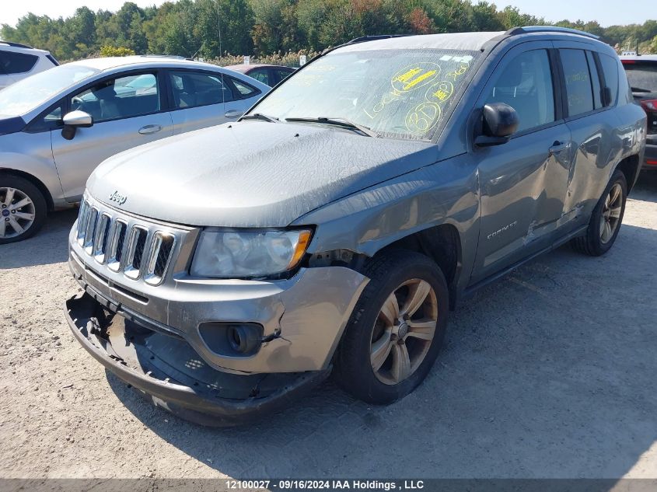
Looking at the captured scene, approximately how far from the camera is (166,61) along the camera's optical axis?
6.21 metres

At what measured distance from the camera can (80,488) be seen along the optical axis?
7.75ft

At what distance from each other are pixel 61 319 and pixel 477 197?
9.68 feet

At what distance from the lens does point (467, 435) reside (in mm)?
2680

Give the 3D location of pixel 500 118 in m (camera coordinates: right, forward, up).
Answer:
(0.92, 2.88, 0.68)

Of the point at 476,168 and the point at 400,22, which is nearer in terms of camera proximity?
the point at 476,168

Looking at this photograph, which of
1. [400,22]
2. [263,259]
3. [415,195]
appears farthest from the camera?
[400,22]

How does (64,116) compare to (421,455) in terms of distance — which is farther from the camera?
(64,116)

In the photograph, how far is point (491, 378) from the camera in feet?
10.3

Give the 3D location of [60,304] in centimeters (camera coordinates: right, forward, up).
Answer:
(-202, 407, -44)

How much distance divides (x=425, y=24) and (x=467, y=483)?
83503 millimetres

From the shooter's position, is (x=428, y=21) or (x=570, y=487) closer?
(x=570, y=487)

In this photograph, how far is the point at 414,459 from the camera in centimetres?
252

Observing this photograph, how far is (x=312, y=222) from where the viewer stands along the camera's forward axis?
89.7 inches

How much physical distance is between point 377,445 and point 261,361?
79cm

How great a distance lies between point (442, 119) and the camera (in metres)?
2.98

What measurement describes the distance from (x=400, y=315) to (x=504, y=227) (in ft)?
3.33

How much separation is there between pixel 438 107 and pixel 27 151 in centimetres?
421

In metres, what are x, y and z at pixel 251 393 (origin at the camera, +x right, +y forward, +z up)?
(-0.33, 2.30, -0.63)

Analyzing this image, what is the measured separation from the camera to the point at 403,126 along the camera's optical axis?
304cm

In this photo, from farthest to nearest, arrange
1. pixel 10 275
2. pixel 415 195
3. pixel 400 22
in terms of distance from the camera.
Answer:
pixel 400 22, pixel 10 275, pixel 415 195

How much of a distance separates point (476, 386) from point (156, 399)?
1.73m

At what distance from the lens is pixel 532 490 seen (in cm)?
235
